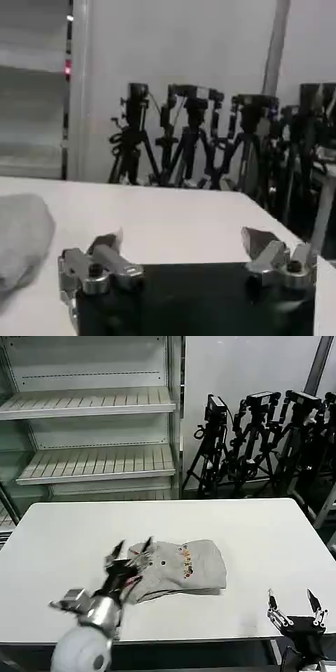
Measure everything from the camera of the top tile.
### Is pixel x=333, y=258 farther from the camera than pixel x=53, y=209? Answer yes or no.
Yes

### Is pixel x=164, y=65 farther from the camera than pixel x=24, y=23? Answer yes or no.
Yes

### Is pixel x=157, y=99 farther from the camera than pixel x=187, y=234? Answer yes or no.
Yes

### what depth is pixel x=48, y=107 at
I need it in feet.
4.6 ft

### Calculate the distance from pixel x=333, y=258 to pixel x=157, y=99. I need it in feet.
4.4 ft

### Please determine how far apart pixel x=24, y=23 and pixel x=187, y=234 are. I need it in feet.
4.4 ft

